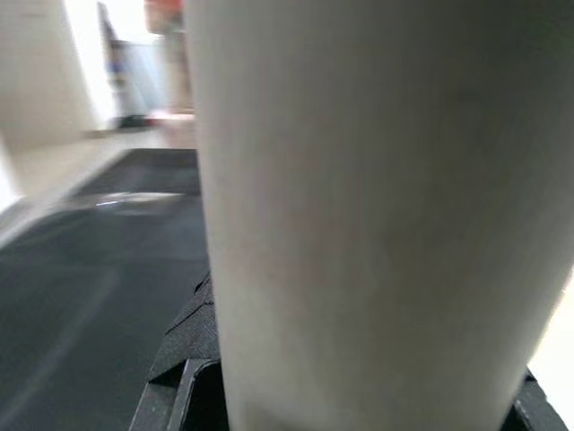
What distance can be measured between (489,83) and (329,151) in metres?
0.017

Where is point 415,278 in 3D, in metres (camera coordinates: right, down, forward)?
(0.016, 0.008, 0.044)

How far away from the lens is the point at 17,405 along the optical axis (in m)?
0.242

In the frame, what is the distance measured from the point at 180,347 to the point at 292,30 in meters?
0.056

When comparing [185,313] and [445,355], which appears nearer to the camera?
[445,355]

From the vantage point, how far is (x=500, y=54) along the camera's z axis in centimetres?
3.4

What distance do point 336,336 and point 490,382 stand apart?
0.084 ft

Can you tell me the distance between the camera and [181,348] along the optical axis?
6.6 centimetres

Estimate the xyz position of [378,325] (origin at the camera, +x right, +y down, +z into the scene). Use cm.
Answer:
(1.2, 1.5, 4.7)

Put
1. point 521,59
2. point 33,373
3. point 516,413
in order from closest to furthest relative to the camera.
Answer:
point 521,59
point 516,413
point 33,373

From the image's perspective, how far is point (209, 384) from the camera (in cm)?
6.2

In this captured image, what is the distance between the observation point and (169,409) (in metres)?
0.059

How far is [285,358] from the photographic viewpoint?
0.053 m

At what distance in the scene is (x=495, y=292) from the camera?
4.5 centimetres

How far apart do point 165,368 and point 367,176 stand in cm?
4.9

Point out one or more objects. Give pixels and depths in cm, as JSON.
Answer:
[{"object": "leg", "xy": [358, 215], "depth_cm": 4.2}]

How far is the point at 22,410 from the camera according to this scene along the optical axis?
23.8 centimetres

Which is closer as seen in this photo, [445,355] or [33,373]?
[445,355]
